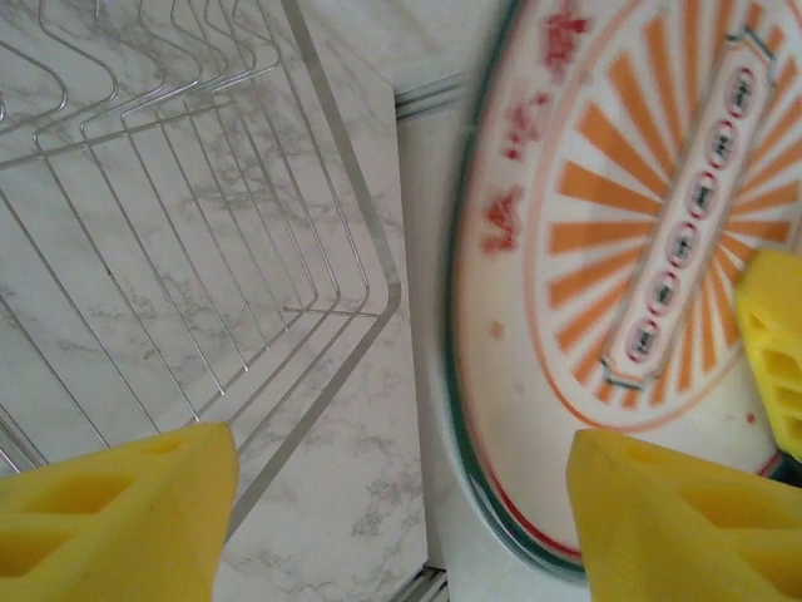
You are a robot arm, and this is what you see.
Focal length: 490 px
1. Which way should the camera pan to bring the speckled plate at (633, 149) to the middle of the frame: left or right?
right
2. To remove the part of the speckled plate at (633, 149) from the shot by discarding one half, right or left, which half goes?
right
